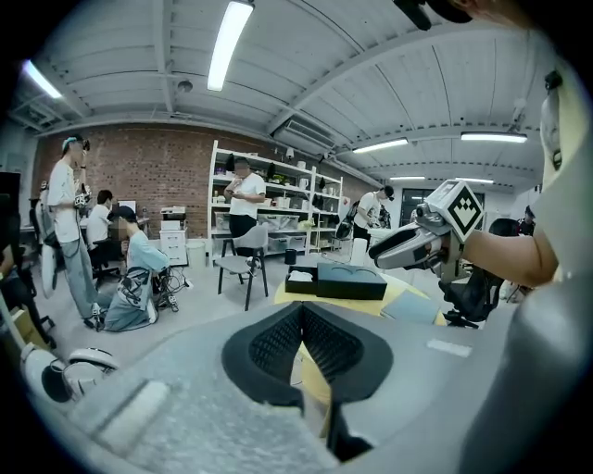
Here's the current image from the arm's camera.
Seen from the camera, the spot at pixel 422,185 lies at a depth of 407 centimeters.
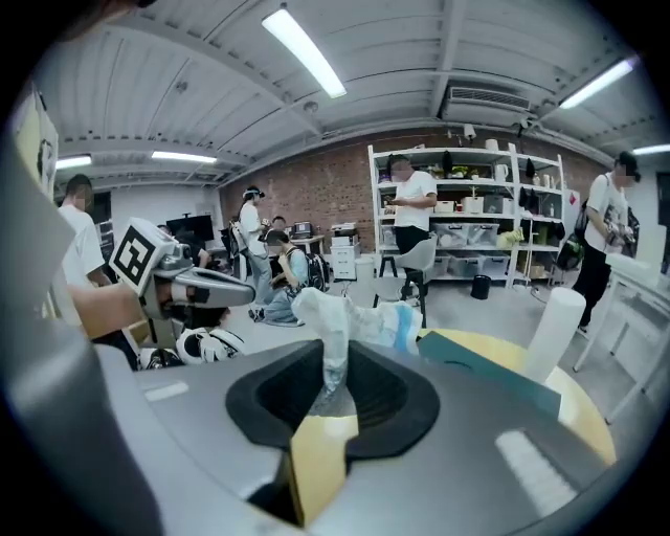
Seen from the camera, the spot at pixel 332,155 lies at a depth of 267 centimeters.
